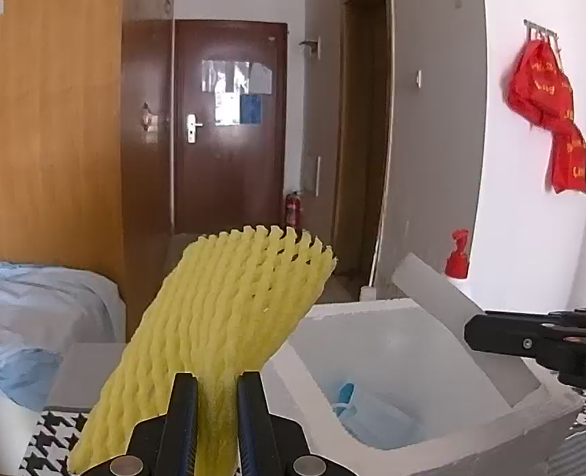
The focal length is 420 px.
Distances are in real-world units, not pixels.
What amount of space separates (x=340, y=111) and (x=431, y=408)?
8.933ft

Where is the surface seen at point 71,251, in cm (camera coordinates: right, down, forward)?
(-75.1, 3.8, 129.1)

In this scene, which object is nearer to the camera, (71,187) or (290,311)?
(290,311)

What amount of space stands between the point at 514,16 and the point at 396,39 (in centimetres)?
78.9

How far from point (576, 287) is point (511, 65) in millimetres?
1088

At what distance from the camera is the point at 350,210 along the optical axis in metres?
2.963

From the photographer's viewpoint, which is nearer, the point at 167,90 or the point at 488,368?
the point at 488,368

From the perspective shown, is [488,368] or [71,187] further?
[71,187]

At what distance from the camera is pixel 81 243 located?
1.294m

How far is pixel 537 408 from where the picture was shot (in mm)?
195

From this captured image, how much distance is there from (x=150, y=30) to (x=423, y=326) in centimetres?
207.9

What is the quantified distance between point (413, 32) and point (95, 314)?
1.848 metres

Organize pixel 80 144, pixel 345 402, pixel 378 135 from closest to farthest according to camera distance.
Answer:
pixel 345 402
pixel 80 144
pixel 378 135

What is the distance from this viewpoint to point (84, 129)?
120.2 centimetres

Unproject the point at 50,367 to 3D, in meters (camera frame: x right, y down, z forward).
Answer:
(-0.598, 0.320, 0.886)

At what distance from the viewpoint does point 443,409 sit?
314 millimetres

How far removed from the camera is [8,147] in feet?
3.760

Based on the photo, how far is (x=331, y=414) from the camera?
188 mm

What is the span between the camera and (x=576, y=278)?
67.04 inches

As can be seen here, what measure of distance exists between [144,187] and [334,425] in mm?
1856

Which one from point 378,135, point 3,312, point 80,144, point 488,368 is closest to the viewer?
point 488,368

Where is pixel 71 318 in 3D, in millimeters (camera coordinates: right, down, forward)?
(-611, 219, 1038)

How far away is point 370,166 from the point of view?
8.785ft
